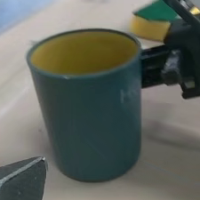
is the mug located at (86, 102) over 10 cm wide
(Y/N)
N
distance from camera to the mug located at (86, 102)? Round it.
23 cm
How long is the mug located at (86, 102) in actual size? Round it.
11 cm
